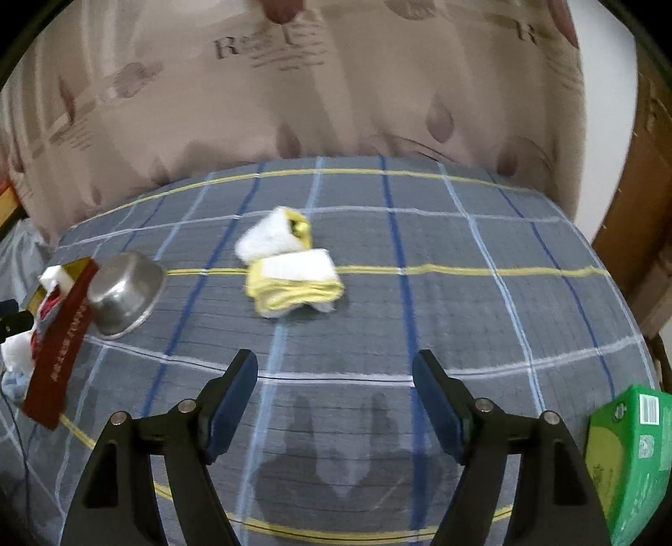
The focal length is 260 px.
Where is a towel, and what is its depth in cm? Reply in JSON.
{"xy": [283, 283], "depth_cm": 18.9}
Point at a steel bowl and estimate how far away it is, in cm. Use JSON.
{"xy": [124, 290], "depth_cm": 20.7}
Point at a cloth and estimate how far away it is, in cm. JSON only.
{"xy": [460, 266], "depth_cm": 24.1}
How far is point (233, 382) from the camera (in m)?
0.083
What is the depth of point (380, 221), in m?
0.297
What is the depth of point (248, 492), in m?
0.116
